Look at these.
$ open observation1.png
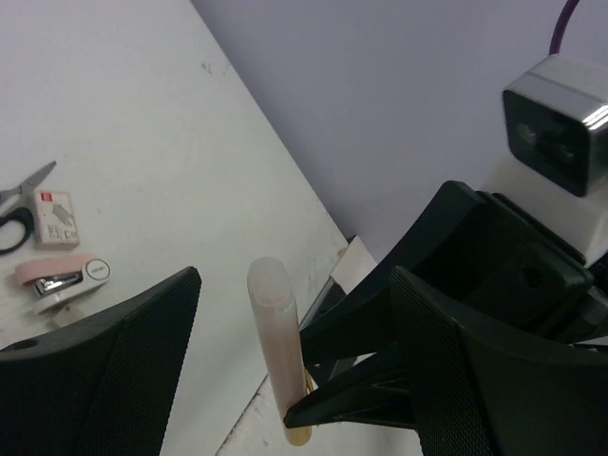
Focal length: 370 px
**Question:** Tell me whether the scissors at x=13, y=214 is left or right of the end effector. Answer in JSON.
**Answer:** {"result": "left"}

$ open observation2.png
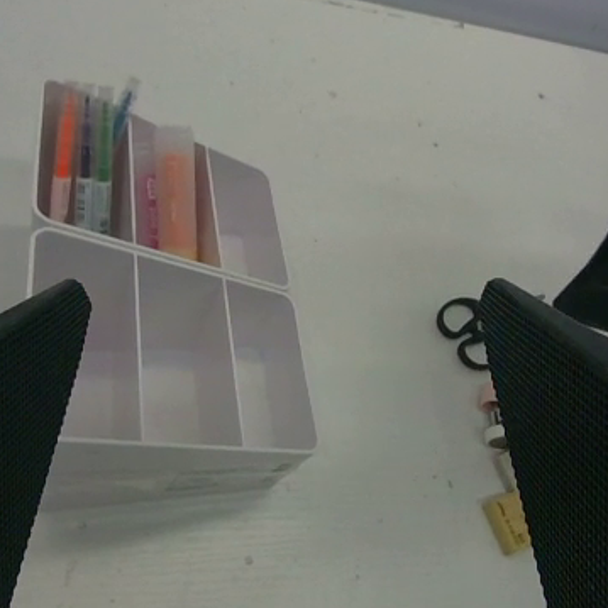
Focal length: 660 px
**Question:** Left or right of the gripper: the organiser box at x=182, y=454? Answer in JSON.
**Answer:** {"result": "left"}

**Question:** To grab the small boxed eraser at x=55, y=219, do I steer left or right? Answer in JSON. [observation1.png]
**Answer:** {"result": "left"}

